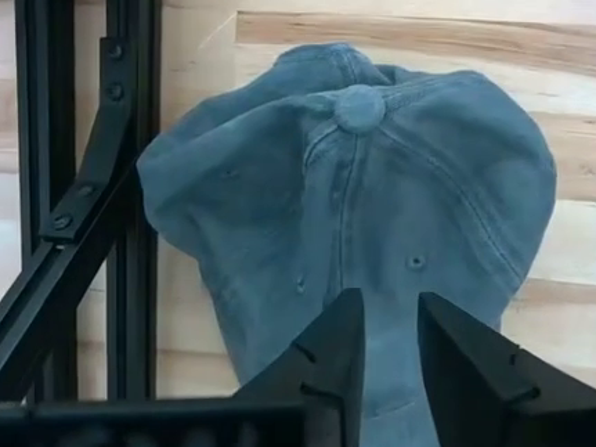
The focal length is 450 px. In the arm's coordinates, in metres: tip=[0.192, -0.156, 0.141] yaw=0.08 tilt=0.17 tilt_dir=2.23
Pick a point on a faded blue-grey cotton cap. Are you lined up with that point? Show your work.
Faded blue-grey cotton cap: at (362, 215)
Spot straight below the gripper: (395, 232)
Gap right in the image: about -0.014 m
Gap up in the image: about 0.008 m
Image right, in the arm's axes = (cos(yaw), sin(yaw)) = (cos(0.08), sin(0.08)) = (0.997, 0.080)
Image up, in the arm's axes = (-sin(yaw), cos(yaw)) = (-0.080, 0.997)
Move = gap right * image right + gap up * image up = -0.014 * (0.997, 0.080) + 0.008 * (-0.080, 0.997) = (-0.015, 0.007) m
Goal = tip + move = (0.192, -0.156) + (-0.015, 0.007) = (0.177, -0.149) m
Length of the move = sqrt((-0.015)^2 + 0.007^2) = 0.017 m
Lined up (within 0.02 m)? 0.017 < 0.02, so yes
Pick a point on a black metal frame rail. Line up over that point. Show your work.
Black metal frame rail: at (72, 215)
Spot straight below the gripper: (395, 232)
Gap right in the image: about -0.166 m
Gap up in the image: about 0.001 m
Image right, in the arm's axes = (cos(yaw), sin(yaw)) = (cos(0.08), sin(0.08)) = (0.997, 0.080)
Image up, in the arm's axes = (-sin(yaw), cos(yaw)) = (-0.080, 0.997)
Move = gap right * image right + gap up * image up = -0.166 * (0.997, 0.080) + 0.001 * (-0.080, 0.997) = (-0.166, -0.012) m
Goal = tip + move = (0.192, -0.156) + (-0.166, -0.012) = (0.026, -0.168) m
Length of the move = sqrt((-0.166)^2 + (-0.012)^2) = 0.166 m
Lined up before moving (within 0.02 m)? 0.166 >= 0.02, so no
